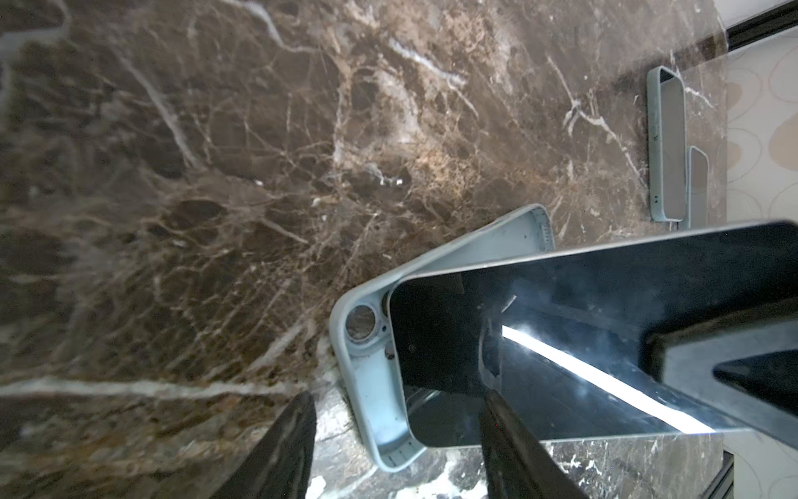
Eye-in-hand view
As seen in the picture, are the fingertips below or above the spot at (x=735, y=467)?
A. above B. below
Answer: A. above
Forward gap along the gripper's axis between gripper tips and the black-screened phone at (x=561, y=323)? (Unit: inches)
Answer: 0.8 inches
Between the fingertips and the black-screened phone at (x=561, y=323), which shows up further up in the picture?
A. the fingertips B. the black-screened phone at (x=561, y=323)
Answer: B. the black-screened phone at (x=561, y=323)
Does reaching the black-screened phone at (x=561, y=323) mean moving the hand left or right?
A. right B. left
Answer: A. right
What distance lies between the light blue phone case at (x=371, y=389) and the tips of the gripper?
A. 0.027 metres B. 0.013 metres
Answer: A. 0.027 metres
